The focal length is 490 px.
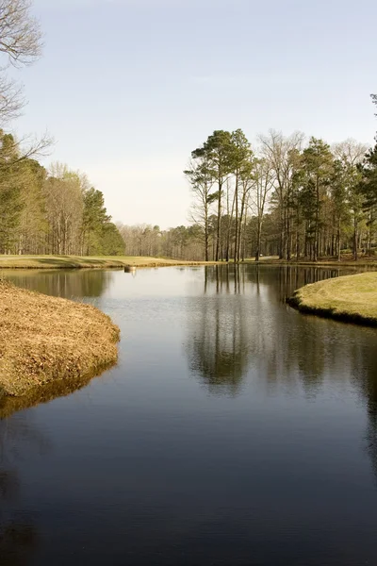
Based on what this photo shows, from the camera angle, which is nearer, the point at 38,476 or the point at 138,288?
the point at 38,476

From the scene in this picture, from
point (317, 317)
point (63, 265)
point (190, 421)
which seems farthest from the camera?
point (63, 265)

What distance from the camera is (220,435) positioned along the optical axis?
9.77m

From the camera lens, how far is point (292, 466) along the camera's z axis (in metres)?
8.45

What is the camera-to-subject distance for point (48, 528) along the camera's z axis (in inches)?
259

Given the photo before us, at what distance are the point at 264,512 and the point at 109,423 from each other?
451 centimetres

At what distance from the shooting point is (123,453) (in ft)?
29.4

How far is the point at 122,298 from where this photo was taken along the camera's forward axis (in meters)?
31.2

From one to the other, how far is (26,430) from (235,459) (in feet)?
14.4

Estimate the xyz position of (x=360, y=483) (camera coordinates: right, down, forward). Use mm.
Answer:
(2790, 3248, 7910)

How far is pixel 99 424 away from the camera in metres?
10.4

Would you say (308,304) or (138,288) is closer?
(308,304)

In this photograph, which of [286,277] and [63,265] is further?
[63,265]

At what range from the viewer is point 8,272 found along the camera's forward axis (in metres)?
53.0

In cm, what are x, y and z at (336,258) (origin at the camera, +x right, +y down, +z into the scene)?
(2357, -384, 7794)

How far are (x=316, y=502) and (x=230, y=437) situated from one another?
263cm

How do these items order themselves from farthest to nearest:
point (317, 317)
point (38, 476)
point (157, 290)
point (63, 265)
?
point (63, 265) > point (157, 290) > point (317, 317) > point (38, 476)

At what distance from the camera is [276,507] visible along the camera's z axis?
7141mm

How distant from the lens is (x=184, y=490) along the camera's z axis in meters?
7.62

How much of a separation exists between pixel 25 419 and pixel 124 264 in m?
58.3

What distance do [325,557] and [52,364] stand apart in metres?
9.51

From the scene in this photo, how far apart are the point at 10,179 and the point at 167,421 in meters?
20.3

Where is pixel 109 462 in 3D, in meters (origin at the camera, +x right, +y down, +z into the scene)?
(-1.38, 3.16, 8.57)
